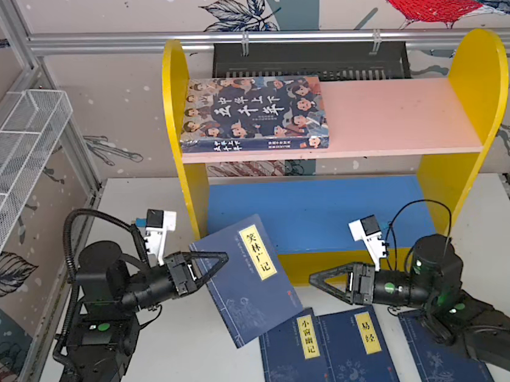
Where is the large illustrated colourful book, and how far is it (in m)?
(234, 114), 0.729 m
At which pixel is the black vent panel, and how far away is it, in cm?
(373, 63), 95.3 cm
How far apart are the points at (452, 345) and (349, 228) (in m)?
0.232
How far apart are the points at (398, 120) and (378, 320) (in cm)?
42.4
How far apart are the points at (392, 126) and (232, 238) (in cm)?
33.4
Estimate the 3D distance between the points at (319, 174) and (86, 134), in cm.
62.9
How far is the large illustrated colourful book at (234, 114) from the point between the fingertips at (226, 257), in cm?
23.8
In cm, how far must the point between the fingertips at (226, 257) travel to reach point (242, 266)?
3.2
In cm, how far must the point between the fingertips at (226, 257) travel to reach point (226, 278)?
3.5
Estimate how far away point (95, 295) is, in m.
0.599
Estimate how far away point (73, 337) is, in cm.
58.6
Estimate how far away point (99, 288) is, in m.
0.590
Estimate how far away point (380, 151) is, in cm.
71.5
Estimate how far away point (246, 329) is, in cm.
71.8
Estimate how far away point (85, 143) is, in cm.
116.7
